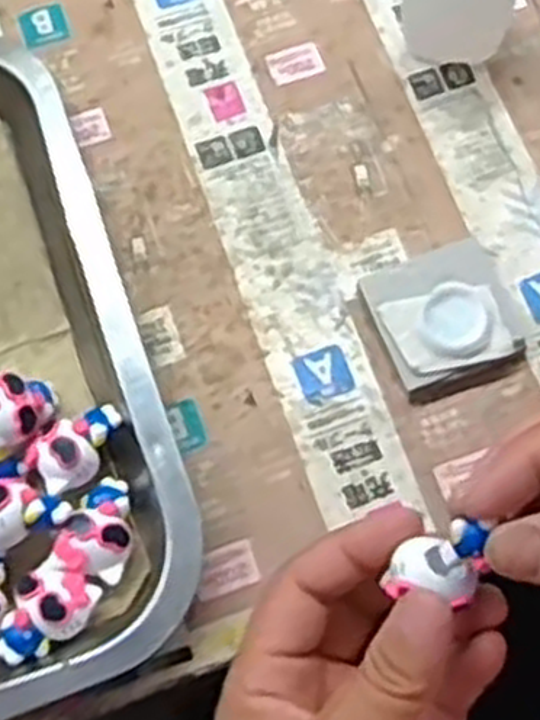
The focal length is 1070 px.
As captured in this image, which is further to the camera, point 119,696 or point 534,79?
point 534,79

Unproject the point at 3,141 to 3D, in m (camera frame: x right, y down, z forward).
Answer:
(-0.108, -0.090, 0.436)

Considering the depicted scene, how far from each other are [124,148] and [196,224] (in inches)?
1.81

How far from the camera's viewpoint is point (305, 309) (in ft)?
1.365

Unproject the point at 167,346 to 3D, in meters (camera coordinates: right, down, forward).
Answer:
(-0.039, -0.006, 0.415)

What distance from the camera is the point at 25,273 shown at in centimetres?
42.0

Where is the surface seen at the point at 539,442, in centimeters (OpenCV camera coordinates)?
(7.3, 2.2, 29.0)

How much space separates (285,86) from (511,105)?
0.097m

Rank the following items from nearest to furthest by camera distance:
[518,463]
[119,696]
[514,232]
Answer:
[518,463] → [119,696] → [514,232]

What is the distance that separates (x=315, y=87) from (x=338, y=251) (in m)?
0.076

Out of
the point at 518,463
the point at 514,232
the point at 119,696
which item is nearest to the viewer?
the point at 518,463

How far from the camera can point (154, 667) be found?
14.90 inches

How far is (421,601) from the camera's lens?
12.03 inches

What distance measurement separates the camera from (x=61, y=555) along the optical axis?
373mm

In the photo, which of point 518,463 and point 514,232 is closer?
point 518,463

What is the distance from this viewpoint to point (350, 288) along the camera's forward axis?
1.370 ft

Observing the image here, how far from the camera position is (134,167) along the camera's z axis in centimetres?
43.7

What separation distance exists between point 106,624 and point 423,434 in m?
0.131

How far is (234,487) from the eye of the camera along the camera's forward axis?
400mm

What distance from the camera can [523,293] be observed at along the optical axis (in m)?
0.418

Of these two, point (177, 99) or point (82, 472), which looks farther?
point (177, 99)

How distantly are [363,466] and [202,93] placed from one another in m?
0.171

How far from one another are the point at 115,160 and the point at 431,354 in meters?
0.153
